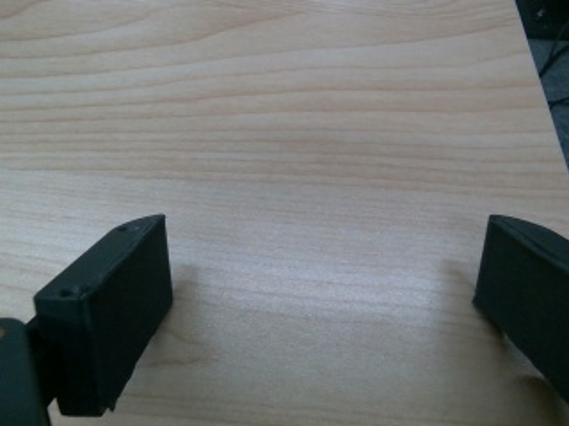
* **the point at (388, 197) observed depth:** 11.6 cm
* **further back: the point at (507, 125) or the point at (498, 323):** The point at (507, 125)
* **camera depth of the point at (512, 43):** 14.9 cm
